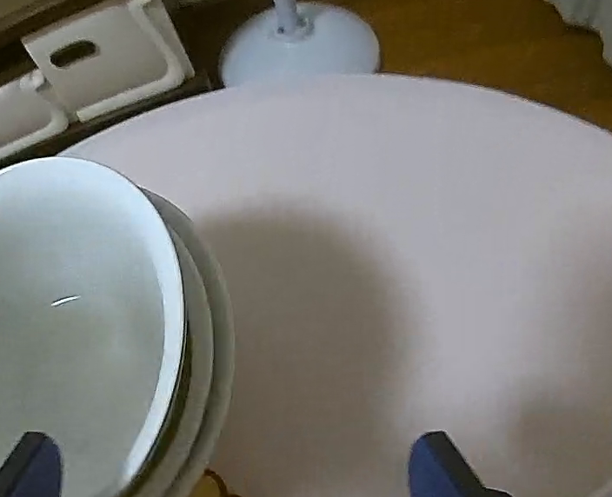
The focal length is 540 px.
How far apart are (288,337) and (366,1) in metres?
1.227

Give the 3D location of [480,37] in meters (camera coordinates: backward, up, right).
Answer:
(-1.127, 0.487, 0.413)

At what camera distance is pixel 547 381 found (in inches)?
6.92

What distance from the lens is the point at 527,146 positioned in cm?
21.4

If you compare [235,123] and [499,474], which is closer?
[499,474]

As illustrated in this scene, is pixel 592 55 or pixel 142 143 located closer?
pixel 142 143

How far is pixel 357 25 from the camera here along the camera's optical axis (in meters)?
1.134

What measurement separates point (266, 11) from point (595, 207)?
114.5 centimetres

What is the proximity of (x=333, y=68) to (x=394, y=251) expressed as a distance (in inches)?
37.09

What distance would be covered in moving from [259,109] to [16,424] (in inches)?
6.79

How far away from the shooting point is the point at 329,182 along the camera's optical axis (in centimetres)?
22.3

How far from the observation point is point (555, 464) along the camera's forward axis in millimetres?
163

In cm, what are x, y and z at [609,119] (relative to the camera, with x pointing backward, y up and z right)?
(-97.9, 28.0, 64.9)

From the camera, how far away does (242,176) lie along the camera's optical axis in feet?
0.758

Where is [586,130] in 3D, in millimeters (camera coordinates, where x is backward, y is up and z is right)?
(-211, 54, 126)

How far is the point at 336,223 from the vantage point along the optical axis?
21.5 cm

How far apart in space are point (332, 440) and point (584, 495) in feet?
0.315

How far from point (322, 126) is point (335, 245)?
58 millimetres

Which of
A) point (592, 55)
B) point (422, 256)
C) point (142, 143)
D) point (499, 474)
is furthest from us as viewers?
point (592, 55)

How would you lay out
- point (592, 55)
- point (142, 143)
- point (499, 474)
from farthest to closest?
point (592, 55) > point (142, 143) > point (499, 474)

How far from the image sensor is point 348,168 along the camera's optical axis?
0.224 metres

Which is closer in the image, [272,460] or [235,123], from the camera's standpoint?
[272,460]

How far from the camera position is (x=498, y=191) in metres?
0.208
